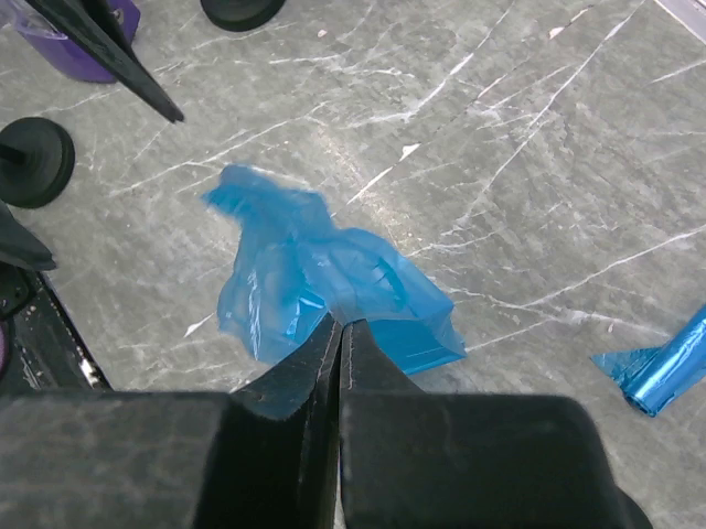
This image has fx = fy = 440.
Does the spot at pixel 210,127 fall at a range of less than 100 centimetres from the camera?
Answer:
Yes
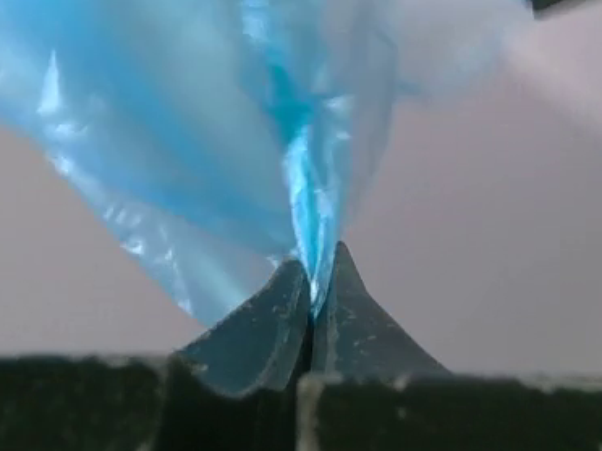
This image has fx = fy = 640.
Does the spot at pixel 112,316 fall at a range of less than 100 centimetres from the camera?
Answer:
Yes
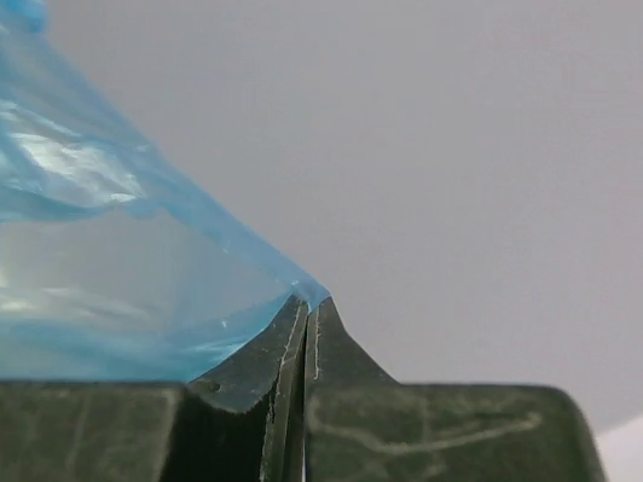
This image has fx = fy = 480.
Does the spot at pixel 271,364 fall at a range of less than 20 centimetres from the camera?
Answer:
Yes
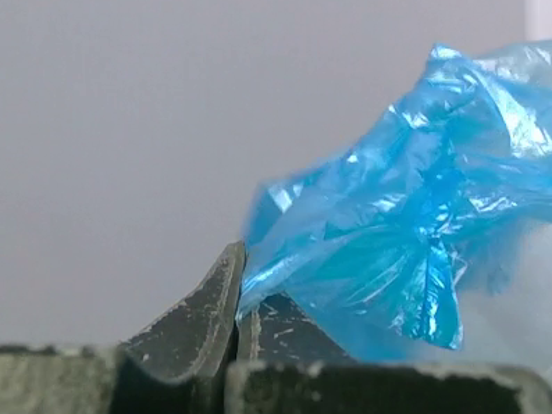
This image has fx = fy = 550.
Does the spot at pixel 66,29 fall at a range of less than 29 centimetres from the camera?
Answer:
No
